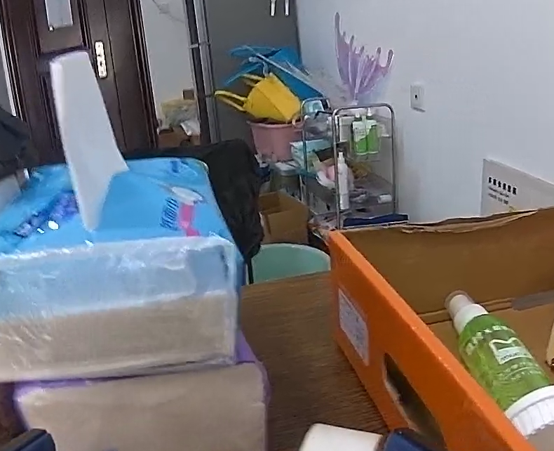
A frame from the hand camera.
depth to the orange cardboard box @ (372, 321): 23 cm
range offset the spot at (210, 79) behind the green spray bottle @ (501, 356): 248 cm
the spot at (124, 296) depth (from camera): 17 cm
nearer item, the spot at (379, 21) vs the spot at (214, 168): The spot at (214, 168)
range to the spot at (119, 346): 18 cm
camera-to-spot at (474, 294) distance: 32 cm
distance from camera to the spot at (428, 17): 157 cm
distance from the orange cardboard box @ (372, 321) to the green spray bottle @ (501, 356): 7 cm
